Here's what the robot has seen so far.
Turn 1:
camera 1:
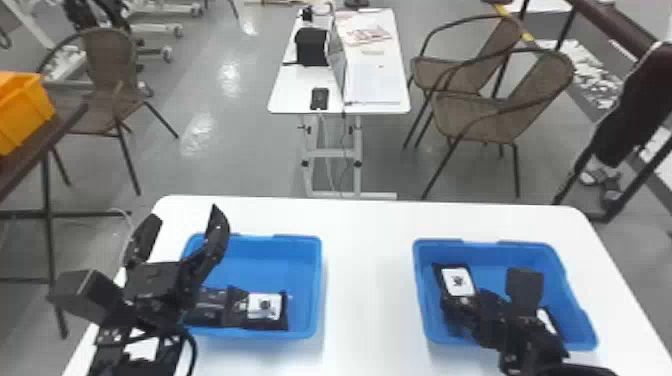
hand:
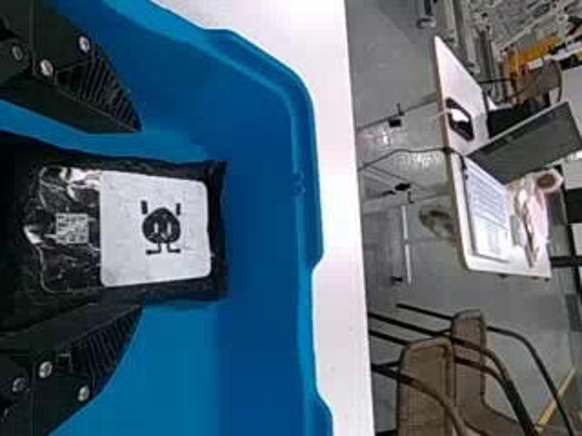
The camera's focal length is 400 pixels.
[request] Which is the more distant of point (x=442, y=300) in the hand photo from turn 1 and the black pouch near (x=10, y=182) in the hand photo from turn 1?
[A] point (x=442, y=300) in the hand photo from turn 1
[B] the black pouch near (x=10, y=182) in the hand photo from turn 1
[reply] A
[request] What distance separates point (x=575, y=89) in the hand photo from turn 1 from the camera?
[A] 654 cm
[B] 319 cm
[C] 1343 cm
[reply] A
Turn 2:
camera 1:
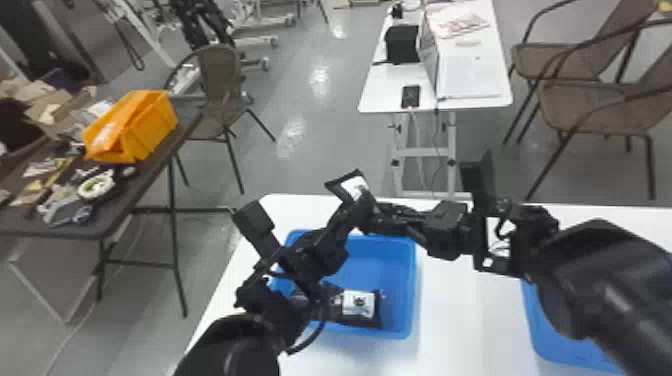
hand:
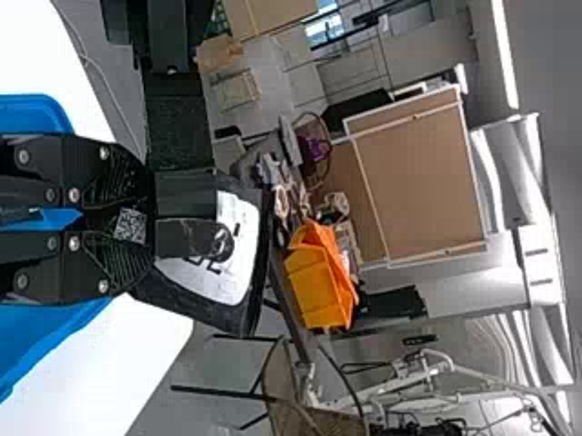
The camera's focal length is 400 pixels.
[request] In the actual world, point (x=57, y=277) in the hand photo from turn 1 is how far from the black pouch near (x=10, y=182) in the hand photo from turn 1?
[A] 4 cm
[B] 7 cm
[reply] A
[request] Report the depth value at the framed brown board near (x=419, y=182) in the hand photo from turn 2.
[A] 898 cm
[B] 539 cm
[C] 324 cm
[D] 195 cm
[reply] C
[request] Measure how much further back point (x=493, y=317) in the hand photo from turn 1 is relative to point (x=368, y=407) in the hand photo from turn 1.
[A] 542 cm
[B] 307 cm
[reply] B
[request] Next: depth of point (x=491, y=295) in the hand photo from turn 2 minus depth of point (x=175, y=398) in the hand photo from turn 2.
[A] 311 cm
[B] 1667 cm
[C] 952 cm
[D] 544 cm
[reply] A
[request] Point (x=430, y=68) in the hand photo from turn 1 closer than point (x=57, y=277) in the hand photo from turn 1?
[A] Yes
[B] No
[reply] B
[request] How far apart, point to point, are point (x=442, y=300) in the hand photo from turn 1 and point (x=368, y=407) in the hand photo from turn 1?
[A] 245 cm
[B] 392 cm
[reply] A
